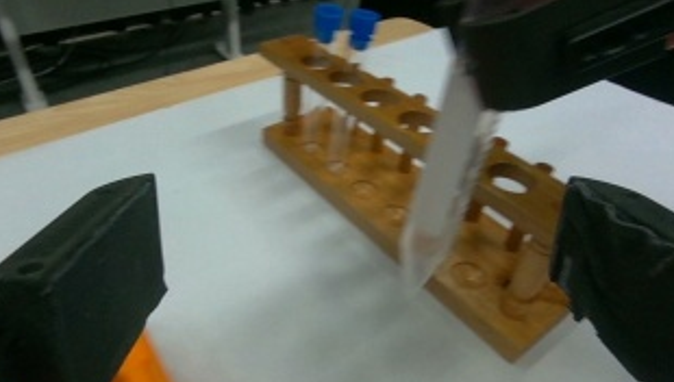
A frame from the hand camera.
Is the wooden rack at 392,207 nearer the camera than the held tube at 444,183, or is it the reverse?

The held tube.

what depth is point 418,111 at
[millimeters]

Around 265 mm.

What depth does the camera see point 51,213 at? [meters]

Around 0.304 m.

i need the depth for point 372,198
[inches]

Around 12.4 in.

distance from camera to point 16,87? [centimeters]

Around 165.7 cm.

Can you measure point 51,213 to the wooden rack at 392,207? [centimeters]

Around 22.6 cm.

